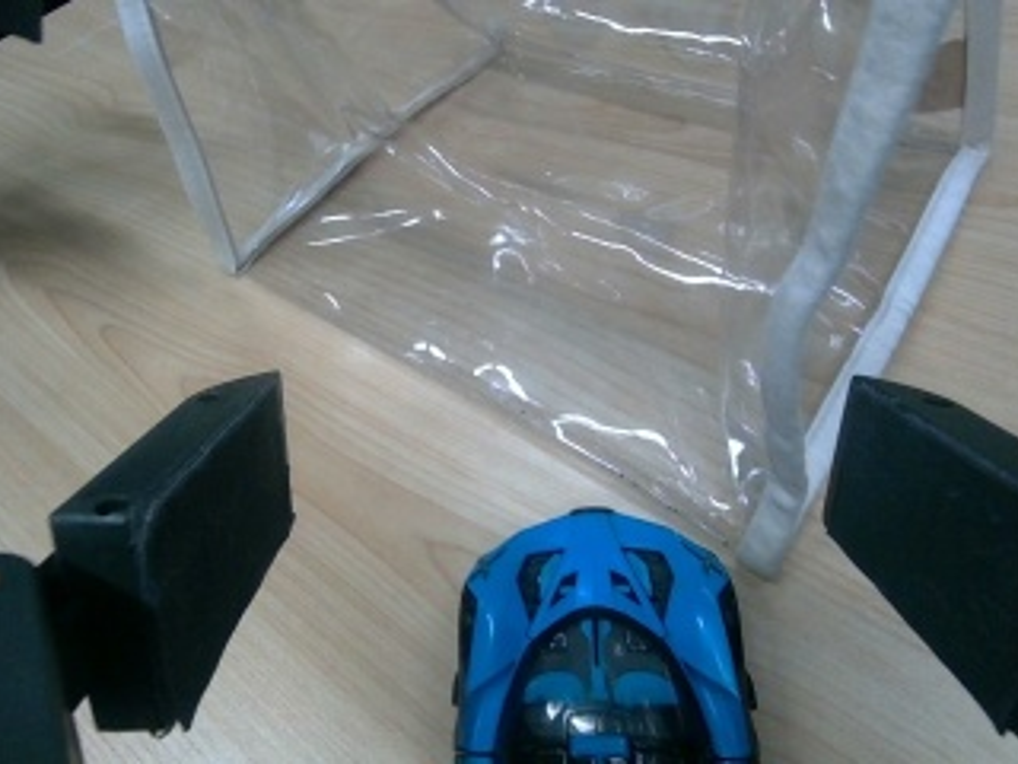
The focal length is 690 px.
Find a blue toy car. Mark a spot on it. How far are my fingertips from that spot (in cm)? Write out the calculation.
Where the fingertips would meet: pixel (543, 421), depth ≈ 11.2 cm
Blue toy car: pixel (606, 679), depth ≈ 15.5 cm
Ahead = object depth − fingertip depth = 15.5 − 11.2 = 4.3 cm
Right of the fingertips ≈ 1.7 cm
Down from the fingertips ≈ 6.0 cm
Distance = √(ahead² + right² + down²) = √(4.3² + 1.7² + 6.0²) = 7.6 cm
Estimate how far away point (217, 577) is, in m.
0.07
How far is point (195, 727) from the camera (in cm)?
18.7
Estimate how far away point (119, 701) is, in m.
0.07
